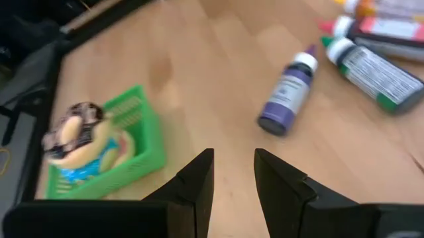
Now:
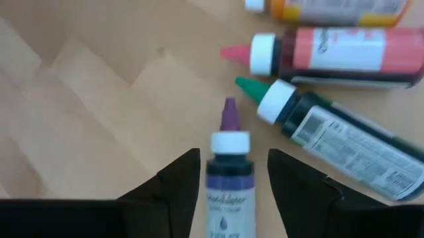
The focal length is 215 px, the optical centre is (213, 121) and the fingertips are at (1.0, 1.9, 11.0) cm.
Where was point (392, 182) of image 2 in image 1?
[398, 90]
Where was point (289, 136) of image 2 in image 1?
[341, 66]
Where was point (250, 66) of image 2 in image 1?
[332, 32]
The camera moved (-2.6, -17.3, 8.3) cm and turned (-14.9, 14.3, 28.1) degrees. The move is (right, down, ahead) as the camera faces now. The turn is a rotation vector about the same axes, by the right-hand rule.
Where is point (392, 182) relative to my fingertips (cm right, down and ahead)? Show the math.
Same point in image 1: (398, 90)
Lens distortion: small
Without the rotation = (398, 90) rotated by (14.9, -14.3, -28.1) degrees = (291, -30)
Parallax in y = -30 − 182 = -212 px
Pixels from centre = -30 − 121 = -151 px
Depth = (focal length × move down − pixels from centre × move ahead) / parallax = (215 × (-17.3) − (-151) × 8.3) / (-212) = (-3719.5 − (-1253.3)) / (-212) = -2466.2 / (-212) = 11.6 cm
Right of the camera ≈ 9.8 cm
Down from the camera ≈ 3.4 cm
Offset = (right, down, depth) − fingertips = (9.8, 3.4, 11.6) − (1.0, 1.9, 11.0) = (8.8, 1.5, 0.6) cm
Between the fingers? no
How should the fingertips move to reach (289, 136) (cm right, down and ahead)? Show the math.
Same point in image 1: (341, 66)
Lens distortion: small
Without the rotation = (341, 66) rotated by (14.9, -14.3, -28.1) degrees = (236, -34)
Parallax in y = -34 − 136 = -170 px
Pixels from centre = -34 − 121 = -155 px
Depth = (focal length × move down − pixels from centre × move ahead) / parallax = (215 × (-17.3) − (-155) × 8.3) / (-170) = (-3719.5 − (-1286.5)) / (-170) = -2433 / (-170) = 14.3 cm
Right of the camera = (x − centre x) × depth / focal length = (289 − 213) × 14.3 / 215 = 5.1 cm
Down from the camera = (y − centre y) × depth / focal length = (136 − 121) × 14.3 / 215 = 1.0 cm
Offset = (right, down, depth) − fingertips = (5.1, 1.0, 14.3) − (1.0, 1.9, 11.0) = (4.1, -0.9, 3.3) cm
Between the fingers? no
